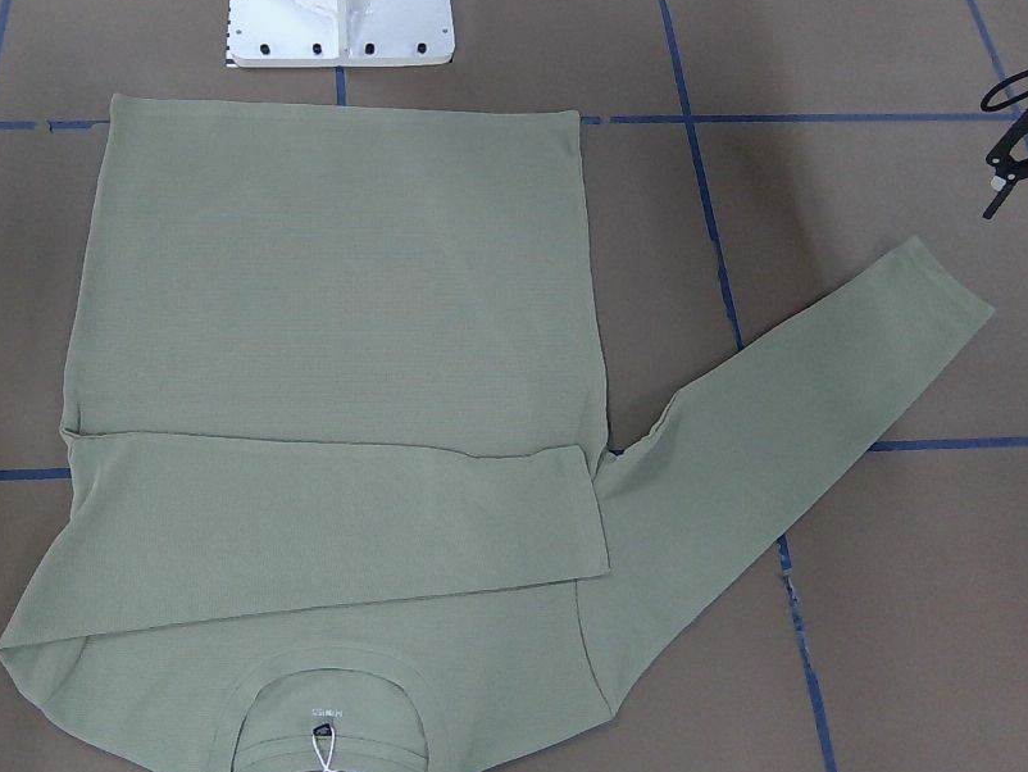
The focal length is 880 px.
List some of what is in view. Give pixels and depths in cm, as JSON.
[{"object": "green long-sleeve shirt", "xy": [353, 514], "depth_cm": 80.8}]
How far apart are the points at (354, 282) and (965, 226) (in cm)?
68.0
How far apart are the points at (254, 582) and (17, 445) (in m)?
0.26
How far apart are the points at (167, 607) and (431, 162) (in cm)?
53.2
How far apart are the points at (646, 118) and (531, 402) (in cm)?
38.6
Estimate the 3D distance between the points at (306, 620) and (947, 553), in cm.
59.3
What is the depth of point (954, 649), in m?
0.78
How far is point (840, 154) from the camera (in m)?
1.01
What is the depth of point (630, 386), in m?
0.88
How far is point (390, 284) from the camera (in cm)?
91.2
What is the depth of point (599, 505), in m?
0.82
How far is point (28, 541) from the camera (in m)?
0.79
